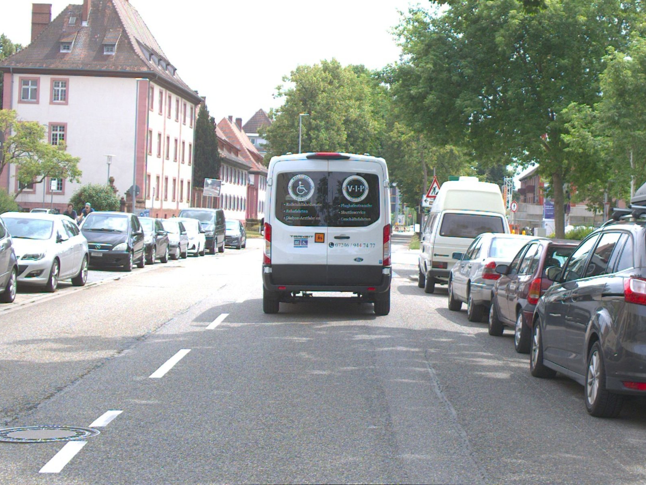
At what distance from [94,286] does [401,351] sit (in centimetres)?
1355

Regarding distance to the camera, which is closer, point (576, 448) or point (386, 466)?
point (386, 466)

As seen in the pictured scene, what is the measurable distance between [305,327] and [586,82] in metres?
24.6

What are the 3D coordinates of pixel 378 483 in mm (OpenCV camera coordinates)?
(319, 1381, 7984)

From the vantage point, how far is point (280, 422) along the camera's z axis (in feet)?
34.0

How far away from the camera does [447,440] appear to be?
31.8ft

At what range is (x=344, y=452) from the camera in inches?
354

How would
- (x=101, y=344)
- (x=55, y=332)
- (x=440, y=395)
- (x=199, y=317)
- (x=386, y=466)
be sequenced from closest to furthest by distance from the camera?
(x=386, y=466) < (x=440, y=395) < (x=101, y=344) < (x=55, y=332) < (x=199, y=317)

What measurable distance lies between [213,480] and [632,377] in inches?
163

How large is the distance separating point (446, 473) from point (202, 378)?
5200 mm

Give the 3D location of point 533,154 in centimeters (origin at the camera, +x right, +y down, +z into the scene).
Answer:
(719, -298, 4712)

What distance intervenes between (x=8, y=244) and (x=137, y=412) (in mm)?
11442

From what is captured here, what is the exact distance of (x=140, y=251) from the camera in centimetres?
3731

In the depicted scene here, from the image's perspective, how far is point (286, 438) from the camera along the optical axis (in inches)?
373

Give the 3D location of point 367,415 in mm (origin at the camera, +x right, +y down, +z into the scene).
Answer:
(345, 1327, 10713)

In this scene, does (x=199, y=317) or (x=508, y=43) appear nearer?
(x=199, y=317)

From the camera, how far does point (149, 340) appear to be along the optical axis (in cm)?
1709

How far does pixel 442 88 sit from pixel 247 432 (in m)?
34.1

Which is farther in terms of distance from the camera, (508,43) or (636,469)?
(508,43)

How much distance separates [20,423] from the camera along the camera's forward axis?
33.4 feet

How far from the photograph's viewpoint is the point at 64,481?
7.95 m

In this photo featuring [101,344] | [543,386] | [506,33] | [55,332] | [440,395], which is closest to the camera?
[440,395]

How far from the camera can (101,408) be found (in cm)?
1087
